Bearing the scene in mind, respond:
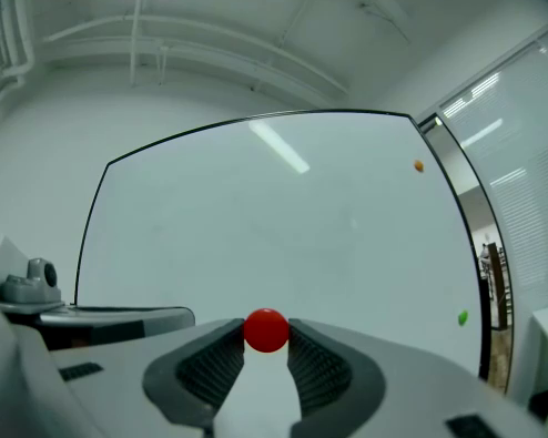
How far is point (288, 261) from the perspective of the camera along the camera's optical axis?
0.32 m

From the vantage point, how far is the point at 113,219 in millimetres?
392

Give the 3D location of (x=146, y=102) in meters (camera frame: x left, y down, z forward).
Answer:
(1.065, -1.027, 1.073)

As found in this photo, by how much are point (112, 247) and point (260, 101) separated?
2.07 m

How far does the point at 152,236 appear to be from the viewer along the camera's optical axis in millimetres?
357

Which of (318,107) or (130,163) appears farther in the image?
(318,107)

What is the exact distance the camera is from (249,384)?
221 mm

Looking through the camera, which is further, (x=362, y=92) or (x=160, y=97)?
(x=362, y=92)

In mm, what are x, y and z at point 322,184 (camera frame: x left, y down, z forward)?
(-111, -80, 378)

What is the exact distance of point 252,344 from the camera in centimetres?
9.4

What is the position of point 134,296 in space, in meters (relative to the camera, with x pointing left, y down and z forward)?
(0.330, 0.178, 0.298)

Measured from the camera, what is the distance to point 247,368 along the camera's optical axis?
0.23 meters

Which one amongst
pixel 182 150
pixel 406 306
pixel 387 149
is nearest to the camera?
pixel 406 306

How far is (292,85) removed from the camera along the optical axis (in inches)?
67.36

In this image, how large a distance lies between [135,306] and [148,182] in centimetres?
35.2

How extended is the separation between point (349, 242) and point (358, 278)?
0.244 ft

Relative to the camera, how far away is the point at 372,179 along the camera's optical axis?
377mm

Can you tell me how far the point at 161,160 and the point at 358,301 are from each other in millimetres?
651

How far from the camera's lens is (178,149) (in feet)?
1.56

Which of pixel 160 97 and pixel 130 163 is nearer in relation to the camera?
pixel 130 163

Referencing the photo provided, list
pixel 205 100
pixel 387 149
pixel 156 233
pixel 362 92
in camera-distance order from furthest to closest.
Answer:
1. pixel 362 92
2. pixel 205 100
3. pixel 387 149
4. pixel 156 233

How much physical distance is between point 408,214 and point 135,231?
2.245ft

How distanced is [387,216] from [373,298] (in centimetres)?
18.1
